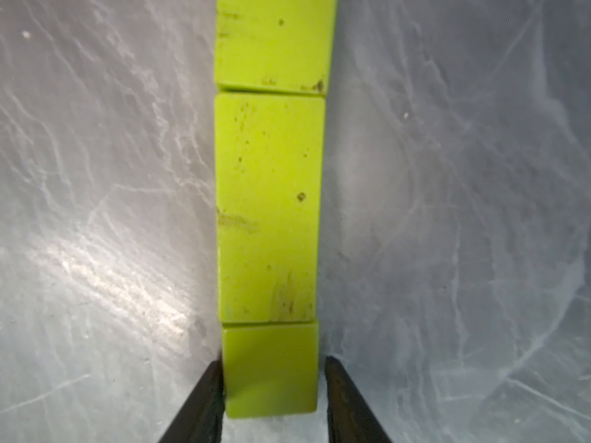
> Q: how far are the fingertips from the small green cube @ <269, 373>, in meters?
0.014
